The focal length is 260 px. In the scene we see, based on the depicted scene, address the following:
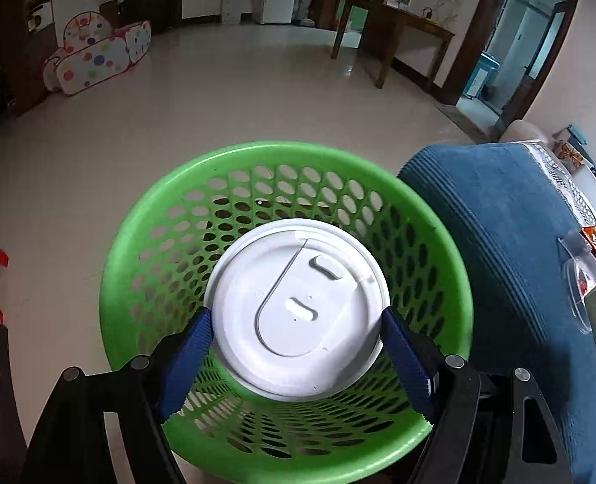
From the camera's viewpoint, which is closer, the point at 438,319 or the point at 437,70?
the point at 438,319

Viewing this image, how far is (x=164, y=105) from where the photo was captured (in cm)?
138.1

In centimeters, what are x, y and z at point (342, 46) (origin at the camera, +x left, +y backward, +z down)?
(-57.4, -264.1, -248.1)

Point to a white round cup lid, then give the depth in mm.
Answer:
(298, 308), 110 mm

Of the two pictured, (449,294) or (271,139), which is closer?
(449,294)

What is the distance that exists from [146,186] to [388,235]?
1102 mm

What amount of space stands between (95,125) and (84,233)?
935mm

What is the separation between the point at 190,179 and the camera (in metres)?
0.203

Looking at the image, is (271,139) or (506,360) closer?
(506,360)

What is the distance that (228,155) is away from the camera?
21.3 centimetres

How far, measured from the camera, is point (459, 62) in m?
1.730

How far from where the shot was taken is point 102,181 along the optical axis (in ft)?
3.234

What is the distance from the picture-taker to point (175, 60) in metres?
1.846

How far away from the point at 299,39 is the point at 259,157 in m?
3.369

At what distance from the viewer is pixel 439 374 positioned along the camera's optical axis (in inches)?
2.75

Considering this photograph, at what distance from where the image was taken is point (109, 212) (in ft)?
2.977

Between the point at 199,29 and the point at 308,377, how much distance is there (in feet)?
13.757

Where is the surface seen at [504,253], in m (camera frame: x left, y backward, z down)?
(-0.174, -0.171, 0.009)

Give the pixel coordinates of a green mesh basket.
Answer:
[134, 246]
